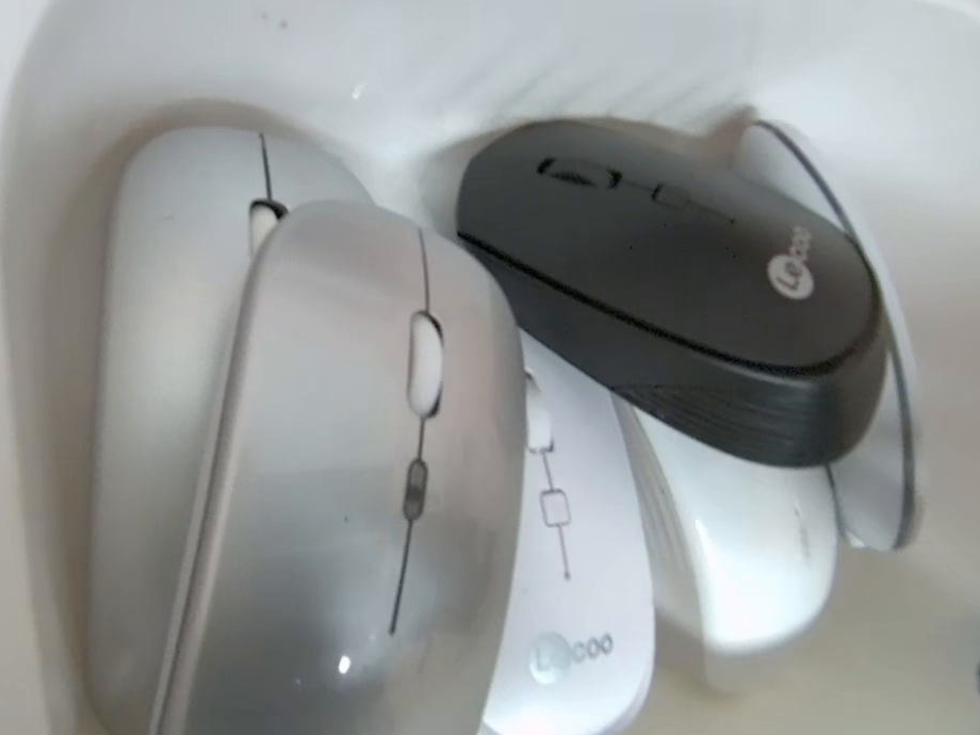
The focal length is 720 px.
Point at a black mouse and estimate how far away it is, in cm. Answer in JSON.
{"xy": [668, 271], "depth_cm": 13.1}
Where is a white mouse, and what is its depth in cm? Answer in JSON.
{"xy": [575, 662], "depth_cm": 13.5}
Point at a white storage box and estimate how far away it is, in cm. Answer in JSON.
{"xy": [384, 0], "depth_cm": 11.4}
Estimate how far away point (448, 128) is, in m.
0.147
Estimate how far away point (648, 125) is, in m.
0.161
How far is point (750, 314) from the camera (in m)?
0.128
